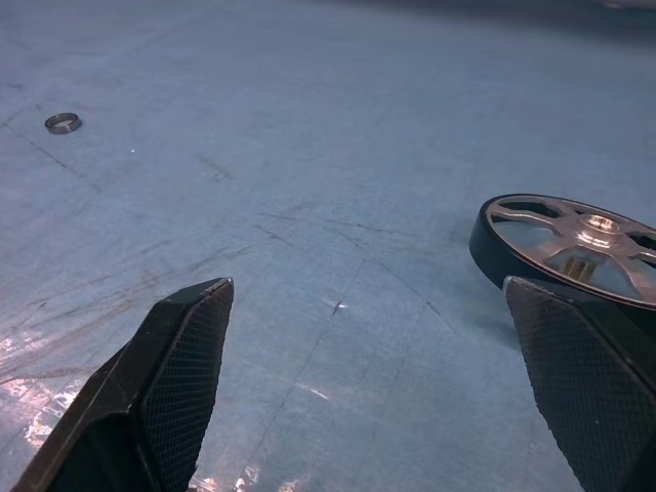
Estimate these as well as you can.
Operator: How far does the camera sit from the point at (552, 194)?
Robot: approx. 22.5 centimeters
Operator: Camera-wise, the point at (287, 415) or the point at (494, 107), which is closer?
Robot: the point at (287, 415)
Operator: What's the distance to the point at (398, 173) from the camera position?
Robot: approx. 23.7 centimeters
